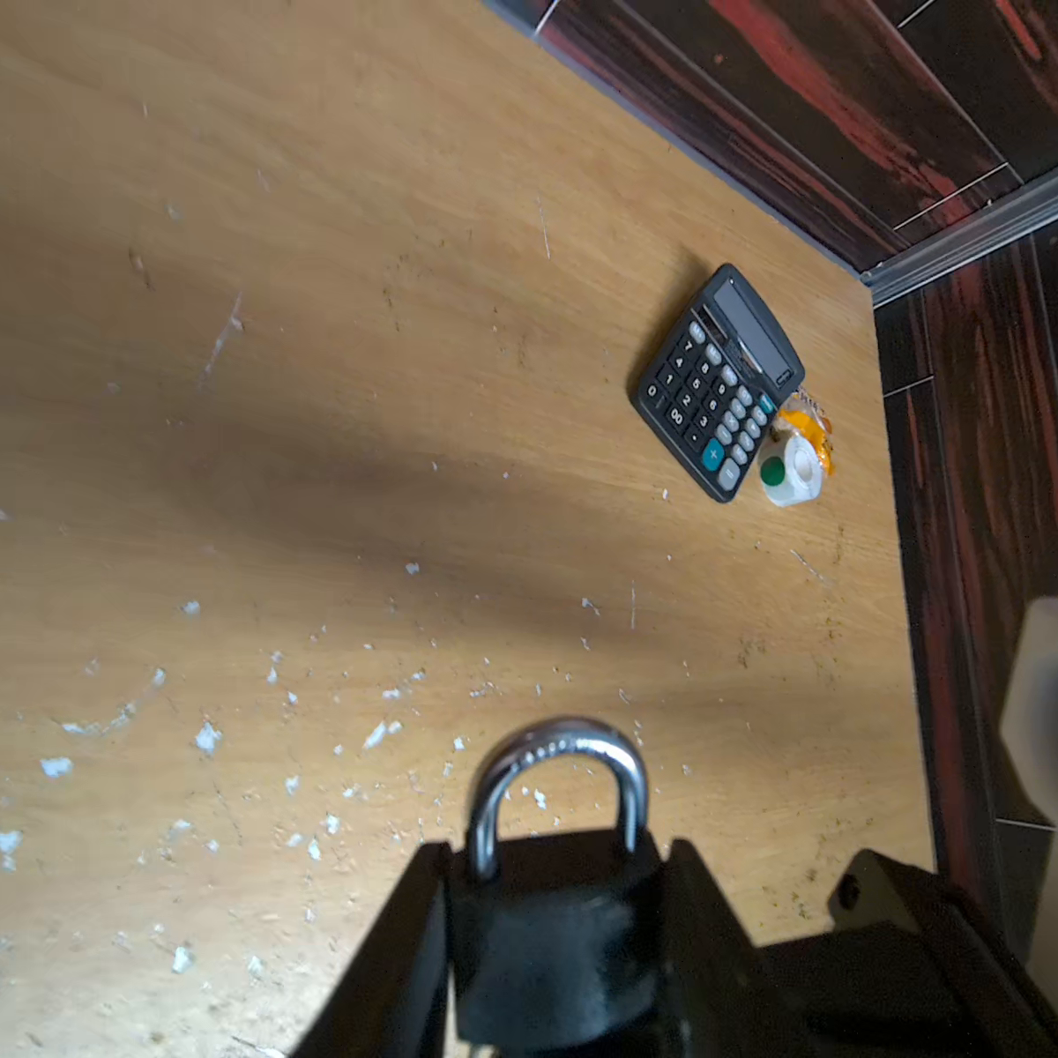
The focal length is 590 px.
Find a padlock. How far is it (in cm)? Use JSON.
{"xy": [550, 901], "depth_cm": 7.9}
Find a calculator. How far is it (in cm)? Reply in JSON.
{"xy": [720, 376], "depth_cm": 47.1}
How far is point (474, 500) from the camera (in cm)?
35.0
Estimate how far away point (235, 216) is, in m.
0.298
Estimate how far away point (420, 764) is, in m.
0.305
